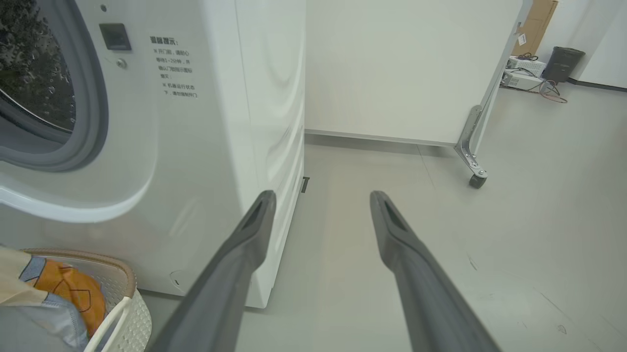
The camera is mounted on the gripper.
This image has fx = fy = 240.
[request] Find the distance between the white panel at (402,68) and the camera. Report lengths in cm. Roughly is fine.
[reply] 73 cm.
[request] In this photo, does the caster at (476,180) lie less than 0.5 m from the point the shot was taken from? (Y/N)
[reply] N.
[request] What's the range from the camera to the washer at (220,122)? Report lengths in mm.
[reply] 213 mm.
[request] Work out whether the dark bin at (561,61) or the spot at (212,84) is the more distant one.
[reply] The dark bin at (561,61).
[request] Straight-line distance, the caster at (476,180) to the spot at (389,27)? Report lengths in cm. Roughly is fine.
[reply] 55 cm.
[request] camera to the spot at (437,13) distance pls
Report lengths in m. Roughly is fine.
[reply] 0.64 m.
